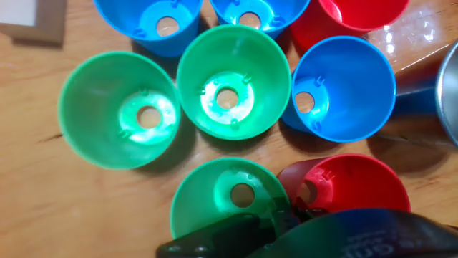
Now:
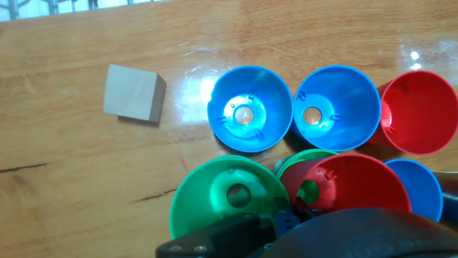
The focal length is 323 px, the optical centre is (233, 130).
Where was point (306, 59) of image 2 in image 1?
out of view
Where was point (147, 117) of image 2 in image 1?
[31, 23]
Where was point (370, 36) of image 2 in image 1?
out of view
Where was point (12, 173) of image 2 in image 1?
out of view
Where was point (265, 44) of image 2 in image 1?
out of view
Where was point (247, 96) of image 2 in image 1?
[169, 3]
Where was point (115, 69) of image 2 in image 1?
out of view
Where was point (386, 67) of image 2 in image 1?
out of view
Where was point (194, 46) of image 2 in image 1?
out of view
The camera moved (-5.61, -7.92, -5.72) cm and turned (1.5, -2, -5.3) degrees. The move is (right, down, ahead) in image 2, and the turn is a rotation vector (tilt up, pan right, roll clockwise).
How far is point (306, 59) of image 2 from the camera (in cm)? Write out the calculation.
Same point in image 1: out of view, so can't triangulate
Depth ≈ 38.0 cm
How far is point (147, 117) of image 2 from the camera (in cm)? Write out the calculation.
Same point in image 1: (31, 23)
Lens distortion: small
Without the rotation = (31, 23) rotated by (-1.5, 2, 5.3) degrees = (58, 17)
Disparity in y = 17 − 117 = -100 px
Pixels from centre = 17 − 130 = -113 px
Depth = (focal length × move down − pixels from centre × move ahead) / disparity = (323 × (-7.92) − (-113) × (-5.72)) / (-100) = (-2558.16 − 646.36) / (-100) = -3204.52 / (-100) = 32.0 cm
